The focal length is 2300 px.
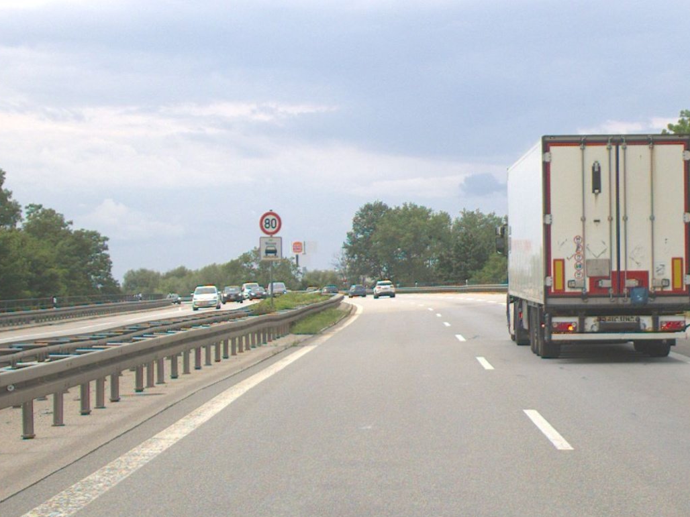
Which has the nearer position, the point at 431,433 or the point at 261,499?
the point at 261,499

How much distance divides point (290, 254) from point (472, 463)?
5349 centimetres

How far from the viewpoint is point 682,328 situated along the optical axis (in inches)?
1525

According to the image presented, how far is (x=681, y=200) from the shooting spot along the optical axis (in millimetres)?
38706

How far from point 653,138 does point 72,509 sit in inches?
975

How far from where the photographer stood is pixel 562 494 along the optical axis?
16.1 meters

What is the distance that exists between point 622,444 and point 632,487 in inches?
160

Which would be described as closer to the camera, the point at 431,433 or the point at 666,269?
the point at 431,433

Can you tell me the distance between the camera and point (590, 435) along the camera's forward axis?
72.3 feet

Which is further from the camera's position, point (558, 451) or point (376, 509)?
point (558, 451)

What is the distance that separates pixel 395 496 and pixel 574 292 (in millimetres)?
22851

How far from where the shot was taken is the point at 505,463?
18850 millimetres

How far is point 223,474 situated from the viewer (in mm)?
17780

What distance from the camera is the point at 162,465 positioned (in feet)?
61.1

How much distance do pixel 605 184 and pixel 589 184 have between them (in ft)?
0.85

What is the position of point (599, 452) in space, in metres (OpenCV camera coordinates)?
(2.19, 1.67, 19.77)

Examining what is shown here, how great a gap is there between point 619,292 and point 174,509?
79.9 feet

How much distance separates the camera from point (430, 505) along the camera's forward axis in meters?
15.3

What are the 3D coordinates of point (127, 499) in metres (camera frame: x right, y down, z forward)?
(-1.48, 1.63, 15.66)

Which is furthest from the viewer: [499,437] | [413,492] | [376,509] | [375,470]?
[499,437]

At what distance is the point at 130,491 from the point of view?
16.3m

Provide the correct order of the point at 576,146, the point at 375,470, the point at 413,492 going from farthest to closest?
the point at 576,146
the point at 375,470
the point at 413,492

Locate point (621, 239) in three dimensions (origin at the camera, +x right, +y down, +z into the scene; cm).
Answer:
(467, -33, 3874)
